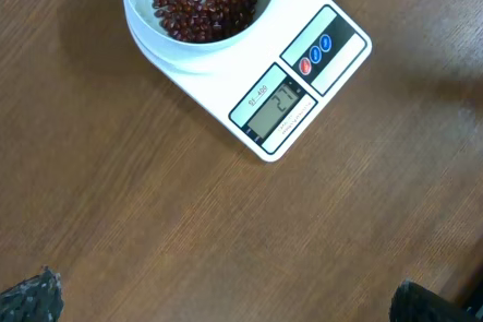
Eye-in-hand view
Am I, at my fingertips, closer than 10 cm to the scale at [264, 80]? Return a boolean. false
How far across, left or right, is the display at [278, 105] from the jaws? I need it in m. Relative to the jaws, the side-to-side position of the display at [278, 105] is 0.043 m right.
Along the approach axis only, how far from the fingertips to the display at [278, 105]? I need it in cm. The forward distance from the fingertips along the approach axis to the display at [278, 105] is 25.2 cm.
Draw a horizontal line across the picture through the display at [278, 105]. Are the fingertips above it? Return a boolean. False.
